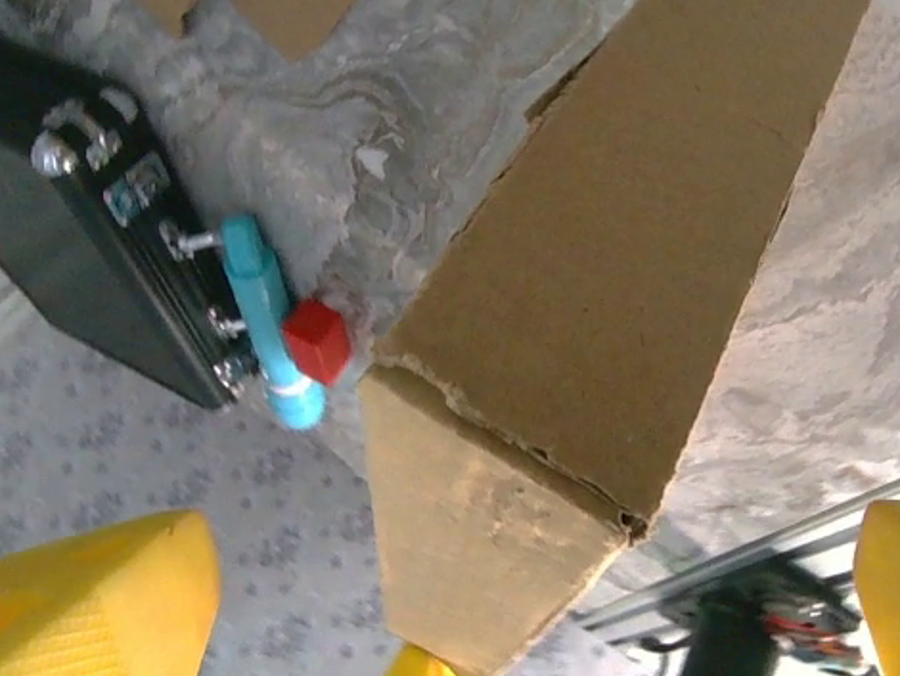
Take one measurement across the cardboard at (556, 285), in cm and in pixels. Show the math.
Real size ≈ 4.9 cm
Opposite edges: (453, 242), (721, 355)
Apparent size = √((721 − 453)² + (355 − 242)²) = 291 px
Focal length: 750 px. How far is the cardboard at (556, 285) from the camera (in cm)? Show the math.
Depth = focal length × real size ÷ apparent size = 750 × 4.9 ÷ 291 = 12.6 cm
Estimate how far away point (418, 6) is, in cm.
27.8
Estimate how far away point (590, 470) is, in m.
0.113
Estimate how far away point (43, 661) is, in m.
0.064
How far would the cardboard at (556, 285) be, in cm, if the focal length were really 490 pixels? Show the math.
Depth = focal length × real size ÷ apparent size = 490 × 4.9 ÷ 291 = 8.3 cm
